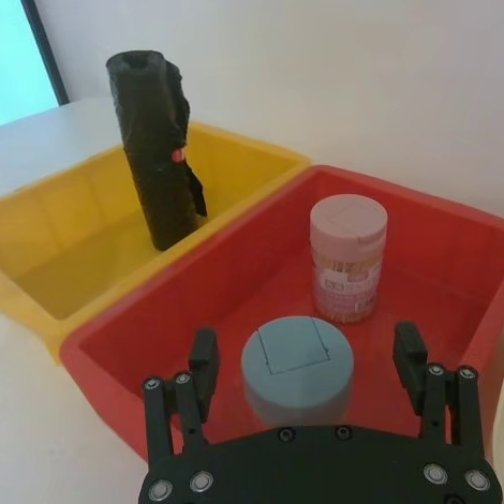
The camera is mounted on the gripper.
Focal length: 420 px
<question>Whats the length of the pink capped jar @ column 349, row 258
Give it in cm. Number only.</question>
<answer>9.0</answer>
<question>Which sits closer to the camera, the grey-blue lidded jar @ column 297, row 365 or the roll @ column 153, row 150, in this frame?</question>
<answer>grey-blue lidded jar</answer>
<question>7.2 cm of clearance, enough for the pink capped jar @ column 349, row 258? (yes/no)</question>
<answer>yes</answer>
